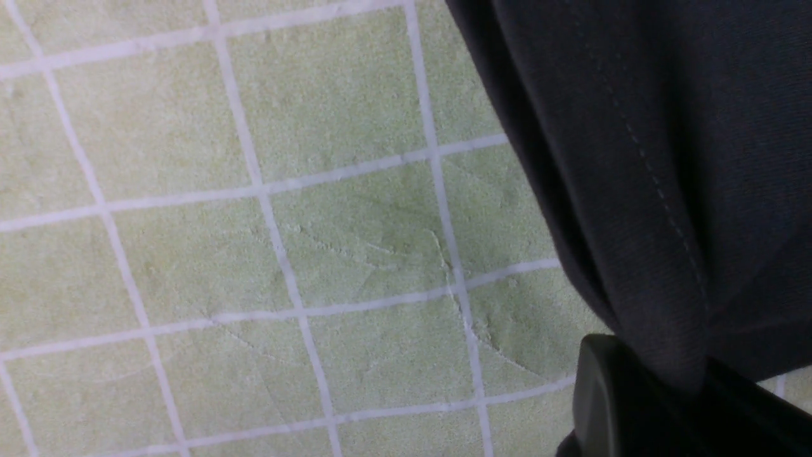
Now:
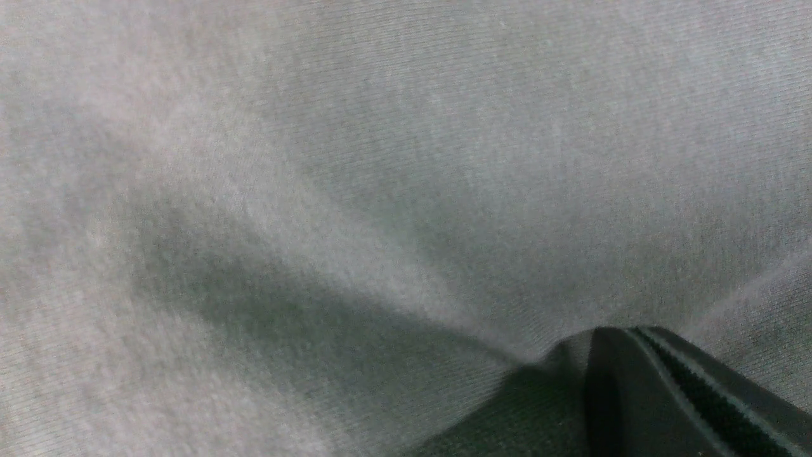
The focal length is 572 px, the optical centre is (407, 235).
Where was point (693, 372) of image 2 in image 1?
on the gripper
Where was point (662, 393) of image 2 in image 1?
on the gripper
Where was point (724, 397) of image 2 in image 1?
on the gripper
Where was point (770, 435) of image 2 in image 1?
on the gripper
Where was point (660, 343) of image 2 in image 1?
on the gripper
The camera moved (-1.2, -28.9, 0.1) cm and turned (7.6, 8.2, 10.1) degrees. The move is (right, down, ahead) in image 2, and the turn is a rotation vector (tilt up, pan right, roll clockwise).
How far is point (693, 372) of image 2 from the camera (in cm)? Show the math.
Match in image 1: it moves with the camera, so can't triangulate
Depth ≈ 8.9 cm
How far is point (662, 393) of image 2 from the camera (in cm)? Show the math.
Match in image 1: it moves with the camera, so can't triangulate
Depth ≈ 9.1 cm
